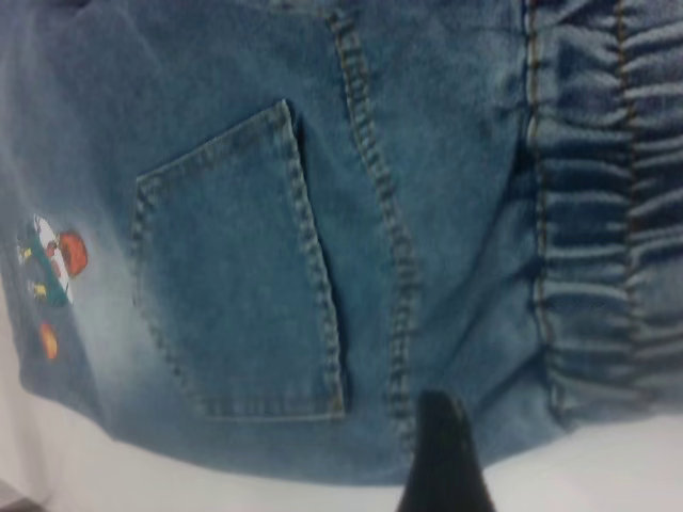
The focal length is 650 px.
the spot at (671, 42) vs the pocket seen at (240, 267) nearer - The spot at (671, 42).
the spot at (241, 275) z distance from camera - 27.8 centimeters.
the spot at (589, 20) camera distance - 16.3 centimeters.
the spot at (118, 460) z distance from camera - 46.3 centimeters.
the spot at (180, 66) z-depth - 26.9 centimeters.
